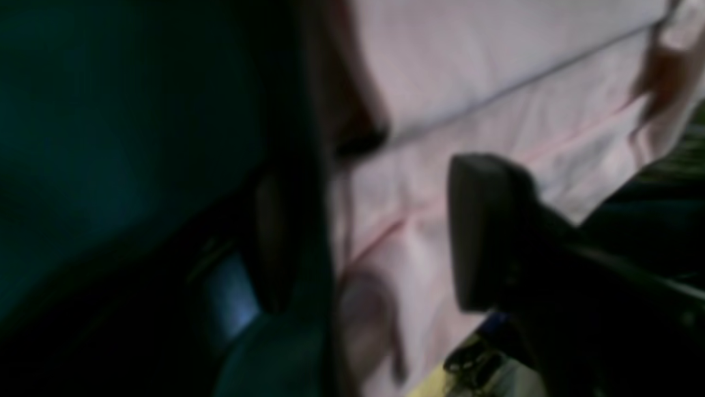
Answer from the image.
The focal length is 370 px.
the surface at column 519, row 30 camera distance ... 0.159 m.
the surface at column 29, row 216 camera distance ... 0.080 m.
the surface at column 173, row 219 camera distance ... 0.097 m.
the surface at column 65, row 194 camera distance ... 0.083 m.
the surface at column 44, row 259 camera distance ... 0.084 m.
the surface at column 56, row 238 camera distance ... 0.084 m.
